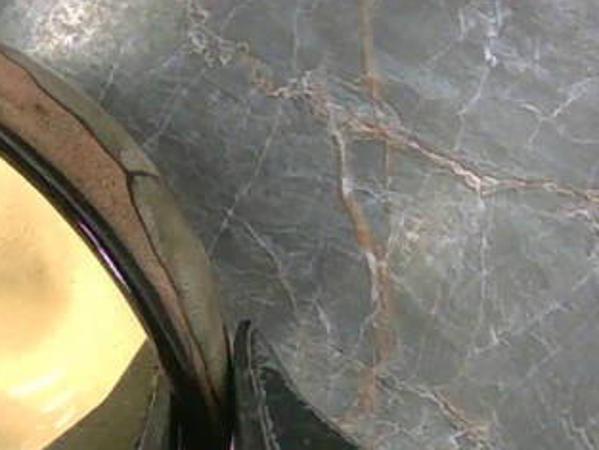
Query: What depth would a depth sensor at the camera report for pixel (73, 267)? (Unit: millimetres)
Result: 168
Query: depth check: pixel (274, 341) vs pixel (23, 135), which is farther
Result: pixel (274, 341)
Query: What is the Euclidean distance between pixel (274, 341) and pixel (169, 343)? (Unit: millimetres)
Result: 89
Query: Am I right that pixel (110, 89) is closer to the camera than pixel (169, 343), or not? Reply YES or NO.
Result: NO.
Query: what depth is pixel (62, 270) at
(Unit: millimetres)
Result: 168
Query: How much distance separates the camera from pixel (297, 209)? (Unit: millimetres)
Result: 188
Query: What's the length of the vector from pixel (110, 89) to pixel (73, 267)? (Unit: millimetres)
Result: 43
